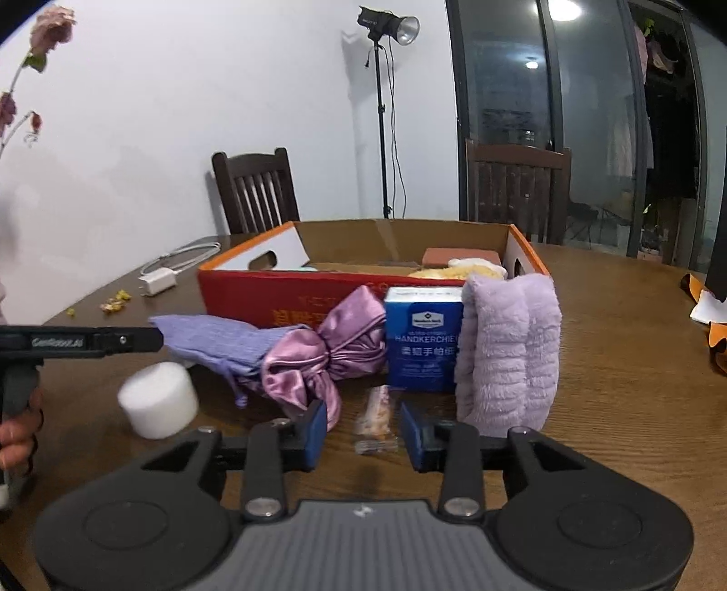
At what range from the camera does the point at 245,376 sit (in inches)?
8.14

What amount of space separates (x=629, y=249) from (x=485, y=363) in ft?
7.160

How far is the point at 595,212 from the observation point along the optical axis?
5.355 ft

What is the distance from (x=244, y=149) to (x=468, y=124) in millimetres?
1333

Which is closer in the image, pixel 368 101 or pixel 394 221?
pixel 394 221

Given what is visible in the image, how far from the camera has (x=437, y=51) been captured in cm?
137.8

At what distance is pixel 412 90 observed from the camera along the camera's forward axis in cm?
153.7

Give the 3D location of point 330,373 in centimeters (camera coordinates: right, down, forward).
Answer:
(-2.5, 3.3, 24.8)

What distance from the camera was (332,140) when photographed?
152.7 cm

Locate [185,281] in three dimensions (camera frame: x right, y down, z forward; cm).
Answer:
(-30.2, -8.0, 51.0)

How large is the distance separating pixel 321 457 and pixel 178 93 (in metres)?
0.954

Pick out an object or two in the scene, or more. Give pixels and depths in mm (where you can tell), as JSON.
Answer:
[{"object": "blue handkerchief pack", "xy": [423, 346], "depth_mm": 218}, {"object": "open red cardboard box", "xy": [291, 296], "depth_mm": 288}, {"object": "yellow plush", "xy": [455, 272]}, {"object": "lilac cloth", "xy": [218, 341], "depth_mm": 228}, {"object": "fluffy lilac towel", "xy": [509, 355], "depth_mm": 163}, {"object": "lamp stand", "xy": [381, 114], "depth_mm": 1486}]

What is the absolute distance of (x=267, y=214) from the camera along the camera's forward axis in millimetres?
1050

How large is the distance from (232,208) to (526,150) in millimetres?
998

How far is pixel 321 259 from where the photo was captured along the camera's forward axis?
1.691 feet

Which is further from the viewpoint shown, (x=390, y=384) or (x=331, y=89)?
(x=331, y=89)

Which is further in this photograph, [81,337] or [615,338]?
[615,338]

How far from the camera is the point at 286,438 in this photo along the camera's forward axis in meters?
0.097
